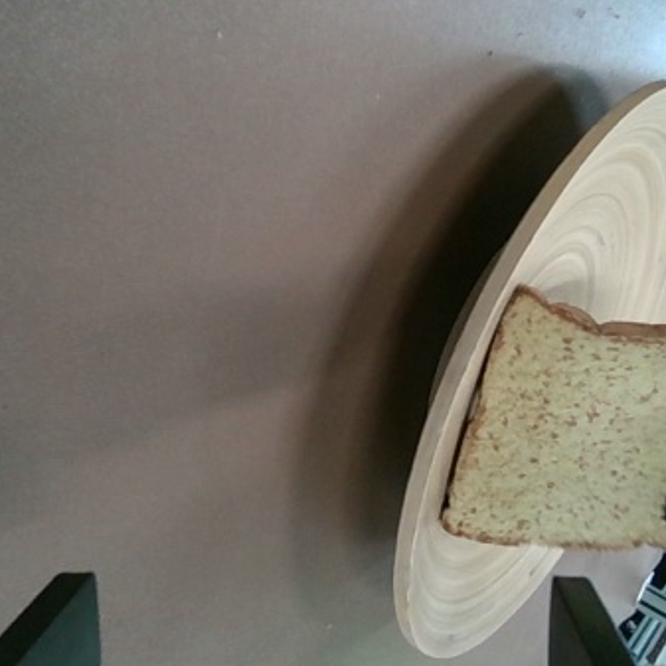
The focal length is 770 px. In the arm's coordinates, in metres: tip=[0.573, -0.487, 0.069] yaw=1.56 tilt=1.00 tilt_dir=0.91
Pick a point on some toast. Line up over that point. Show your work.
Toast: pixel (603, 439)
Spot straight below the gripper: (110, 466)
Error right in the image: about 0.178 m
Error up in the image: about -0.084 m (measured parallel to the ground, though from here the point appears above the landing spot)
Image right, in the arm's axes = (cos(yaw), sin(yaw)) = (cos(1.56), sin(1.56)) = (0.011, 1.000)
Image up, in the arm's axes = (-sin(yaw), cos(yaw)) = (-1.000, 0.011)
Move = error right * image right + error up * image up = 0.178 * (0.011, 1.000) + (-0.084) * (-1.000, 0.011) = (0.086, 0.177) m
Goal = tip + move = (0.573, -0.487) + (0.086, 0.177) = (0.659, -0.310) m
Length of the move = sqrt(0.086^2 + 0.177^2) = 0.197 m
Lined up already (within 0.02 m)? 0.197 >= 0.02, so no
